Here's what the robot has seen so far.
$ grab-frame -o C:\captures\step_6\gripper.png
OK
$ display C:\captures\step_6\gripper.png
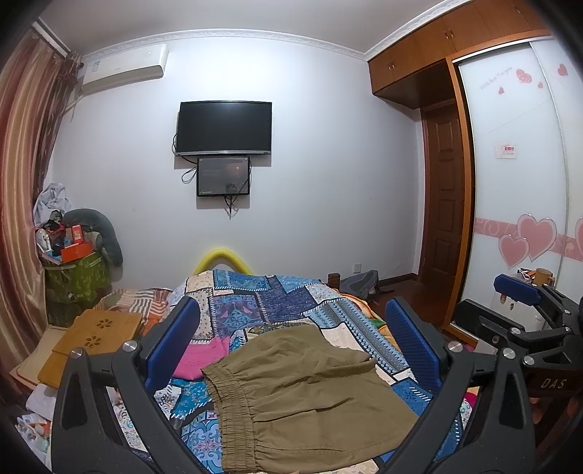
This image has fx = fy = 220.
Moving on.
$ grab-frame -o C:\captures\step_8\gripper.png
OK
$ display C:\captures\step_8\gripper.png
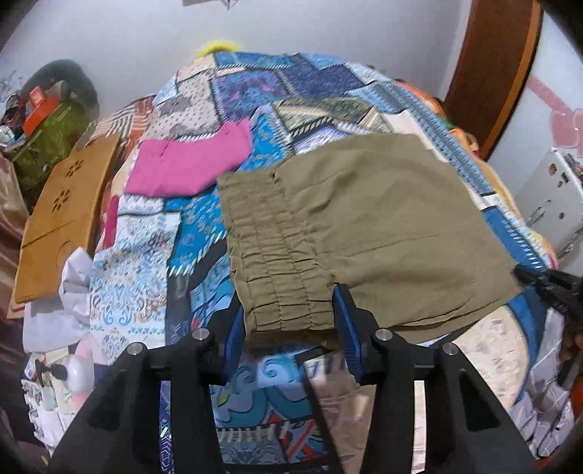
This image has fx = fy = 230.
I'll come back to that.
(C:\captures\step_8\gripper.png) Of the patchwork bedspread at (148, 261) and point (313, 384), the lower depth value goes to point (313, 384).
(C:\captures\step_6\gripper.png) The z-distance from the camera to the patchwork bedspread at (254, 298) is 0.9 meters.
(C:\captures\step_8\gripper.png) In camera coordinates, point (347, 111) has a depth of 0.4 meters.
